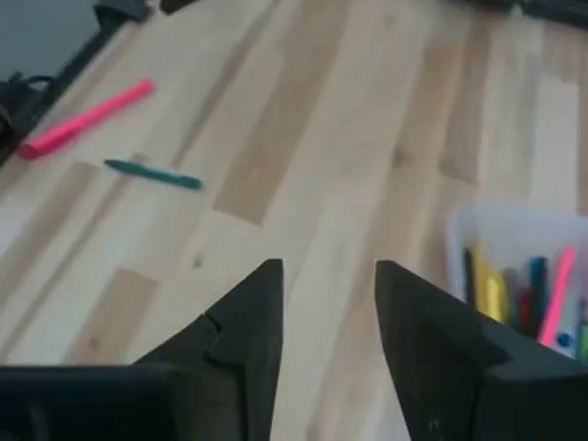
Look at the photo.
**To center the gripper on the pink pencil at [43, 144], go left or right?
[1] left
[2] right**
[1] left

**what depth is the pink pencil at [43, 144] at
[1] 0.24 m
[2] 0.10 m
[3] 0.16 m
[4] 0.38 m**
[4] 0.38 m

**How far are the fingers' ends from the green pen at [128, 167]?
[1] 1.08 m
[2] 0.59 m
[3] 0.32 m**
[3] 0.32 m

